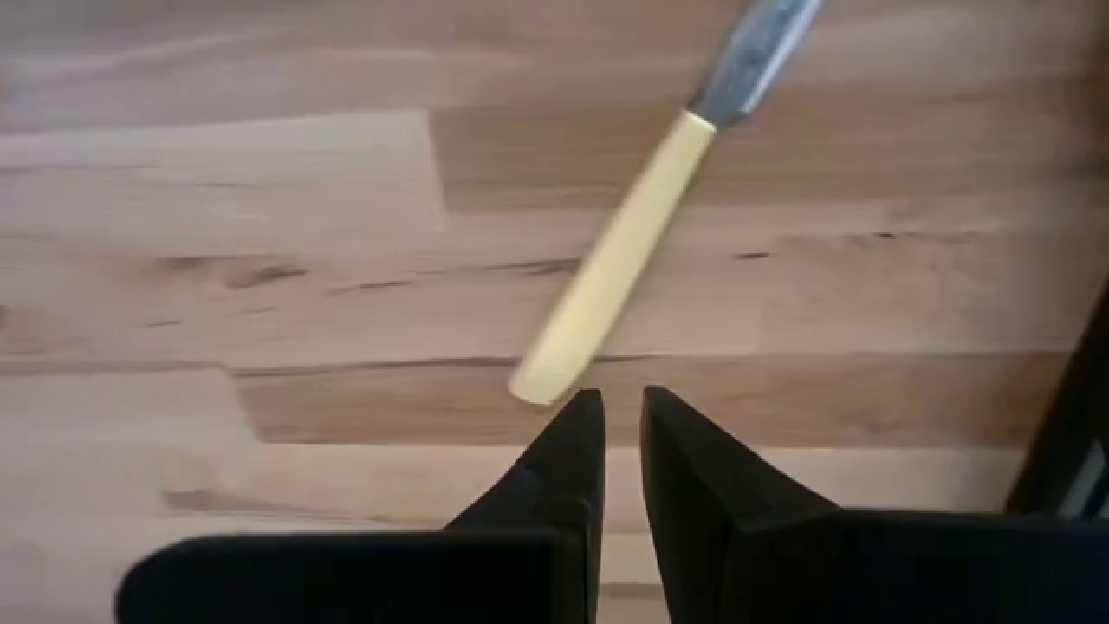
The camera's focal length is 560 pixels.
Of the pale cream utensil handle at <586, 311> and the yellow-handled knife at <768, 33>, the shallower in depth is the yellow-handled knife.
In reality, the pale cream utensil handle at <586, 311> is 1.6 centimeters wide.
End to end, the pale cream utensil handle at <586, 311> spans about 11.3 centimeters.
